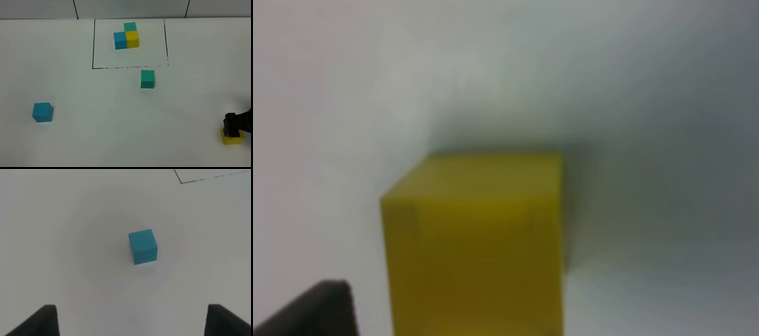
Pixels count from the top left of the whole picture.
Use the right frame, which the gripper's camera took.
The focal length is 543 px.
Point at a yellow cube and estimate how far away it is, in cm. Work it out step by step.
Position in the image: (475, 256)
Edges: (386, 255), (562, 253)
Apparent size = √((562 − 386)² + (255 − 253)²) = 176 px
True size ≈ 4.0 cm
Depth = focal length × true size / apparent size = 543 × 4.0 / 176 = 12.3 cm
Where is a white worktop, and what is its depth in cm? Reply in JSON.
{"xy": [661, 81], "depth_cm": 14.5}
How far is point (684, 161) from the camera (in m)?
0.150
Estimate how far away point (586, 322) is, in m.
0.165
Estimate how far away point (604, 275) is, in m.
0.163
